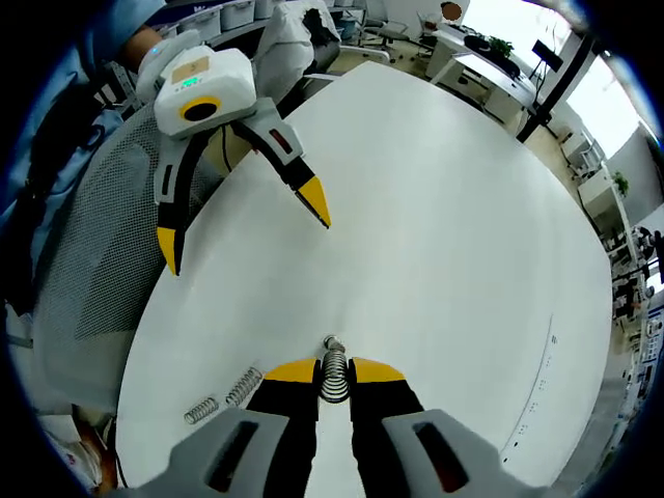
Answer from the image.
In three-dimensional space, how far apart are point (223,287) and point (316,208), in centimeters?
13.4 centimeters

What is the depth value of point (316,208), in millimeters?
187 millimeters

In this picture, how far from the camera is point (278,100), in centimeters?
73.4 centimeters

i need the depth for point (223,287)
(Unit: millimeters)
215 millimeters

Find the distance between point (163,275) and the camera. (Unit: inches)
8.3 inches

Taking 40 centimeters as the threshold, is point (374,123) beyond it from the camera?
no

